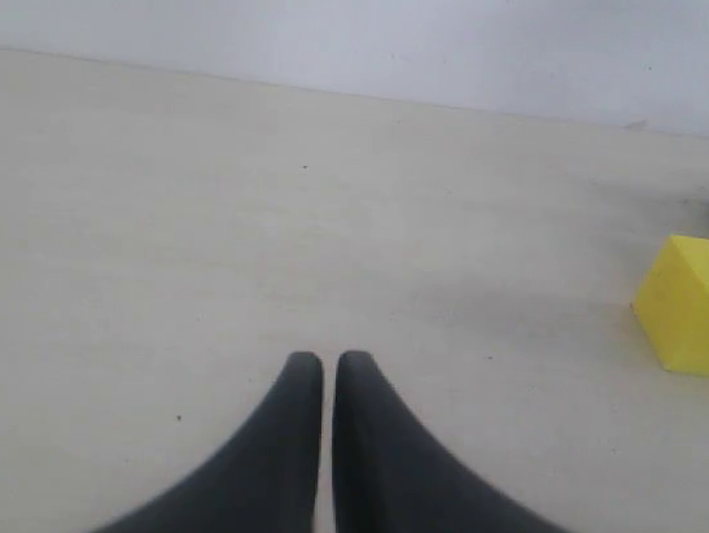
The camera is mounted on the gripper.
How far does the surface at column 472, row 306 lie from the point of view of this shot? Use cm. 41.6 cm.
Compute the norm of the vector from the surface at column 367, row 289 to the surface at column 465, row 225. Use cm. 12.3 cm.
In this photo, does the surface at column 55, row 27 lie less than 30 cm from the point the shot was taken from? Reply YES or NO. NO.
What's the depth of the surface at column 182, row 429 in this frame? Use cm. 30.7 cm.
